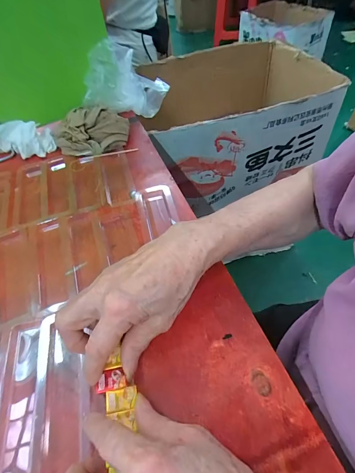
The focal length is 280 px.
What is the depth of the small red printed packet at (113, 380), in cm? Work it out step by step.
Endpoints: (96, 389), (126, 381)
True span: about 2.7 cm
Apparent span = sqrt((126 - 96)^2 + (389 - 381)^2) = 31 px
Depth = focal length * true span / apparent span = 280 * 2.7 / 31 = 24.4 cm
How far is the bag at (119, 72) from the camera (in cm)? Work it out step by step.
Endpoints: (86, 73), (169, 88)
True span: about 15.2 cm
Apparent span = sqrt((169 - 86)^2 + (88 - 73)^2) = 84 px
Depth = focal length * true span / apparent span = 280 * 15.2 / 84 = 50.7 cm
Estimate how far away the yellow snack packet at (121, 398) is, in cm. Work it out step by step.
Endpoints: (105, 399), (136, 399)
True span: about 2.5 cm
Apparent span = 136 - 105 = 31 px
Depth = focal length * true span / apparent span = 280 * 2.5 / 31 = 22.6 cm
